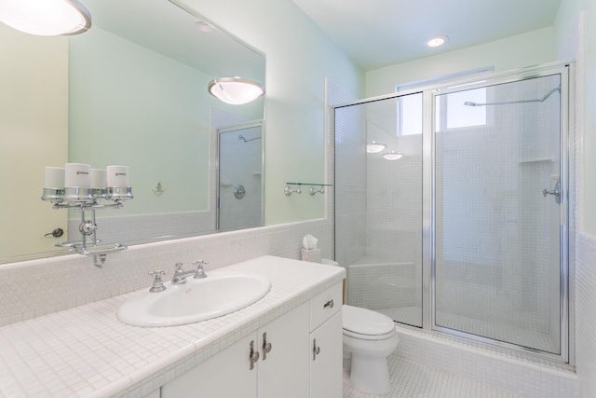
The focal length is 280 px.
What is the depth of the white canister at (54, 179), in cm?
90.1
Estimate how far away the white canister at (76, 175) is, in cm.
91.0
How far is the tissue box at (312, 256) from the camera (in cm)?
199.0
